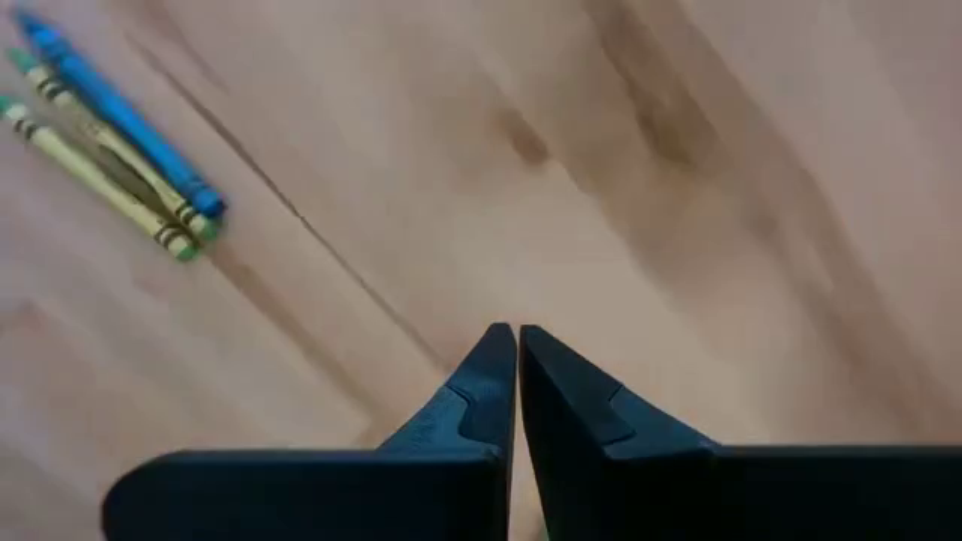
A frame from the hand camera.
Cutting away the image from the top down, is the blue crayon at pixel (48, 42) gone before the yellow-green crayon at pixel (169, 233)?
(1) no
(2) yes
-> 2
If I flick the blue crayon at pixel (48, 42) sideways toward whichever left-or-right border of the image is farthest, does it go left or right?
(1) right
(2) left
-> 1
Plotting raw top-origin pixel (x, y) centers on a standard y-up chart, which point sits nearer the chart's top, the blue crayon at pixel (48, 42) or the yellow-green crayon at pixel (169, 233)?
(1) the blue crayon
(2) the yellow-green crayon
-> 2
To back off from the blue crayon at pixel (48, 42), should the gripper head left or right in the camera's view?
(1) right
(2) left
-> 1
